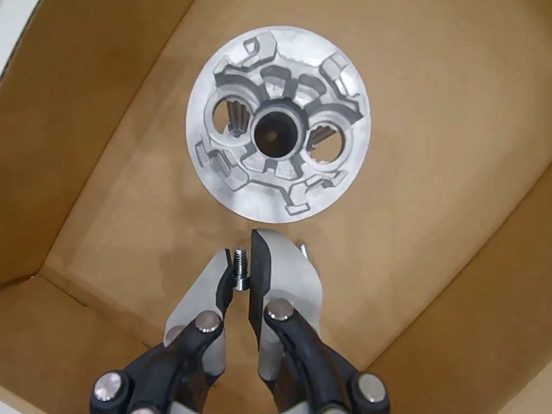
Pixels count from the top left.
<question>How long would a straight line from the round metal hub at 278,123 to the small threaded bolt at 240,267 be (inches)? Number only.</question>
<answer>2.6</answer>
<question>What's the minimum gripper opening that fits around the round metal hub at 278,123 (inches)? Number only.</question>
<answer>2.3</answer>
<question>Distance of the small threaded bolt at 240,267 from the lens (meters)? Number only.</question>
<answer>0.122</answer>
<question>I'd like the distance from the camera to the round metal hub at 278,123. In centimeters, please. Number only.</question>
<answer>7.9</answer>
